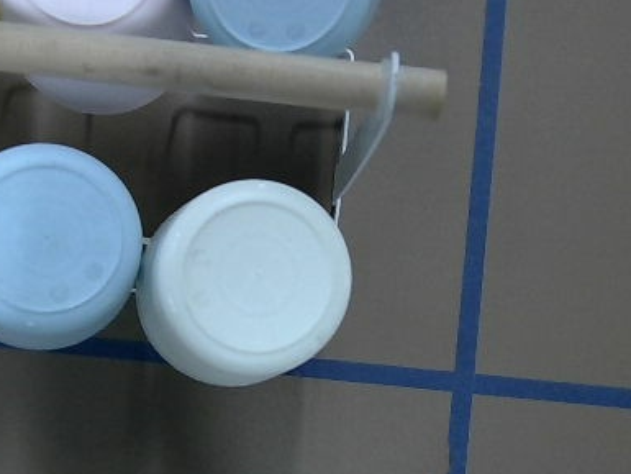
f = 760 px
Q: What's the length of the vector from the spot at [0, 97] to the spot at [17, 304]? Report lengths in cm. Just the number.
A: 19.5
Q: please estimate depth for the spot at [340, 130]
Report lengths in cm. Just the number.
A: 38.5
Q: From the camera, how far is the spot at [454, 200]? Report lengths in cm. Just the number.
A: 38.6
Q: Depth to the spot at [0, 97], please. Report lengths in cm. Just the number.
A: 37.0
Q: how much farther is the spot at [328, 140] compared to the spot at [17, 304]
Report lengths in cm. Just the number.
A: 17.3
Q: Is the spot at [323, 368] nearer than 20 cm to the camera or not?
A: No.
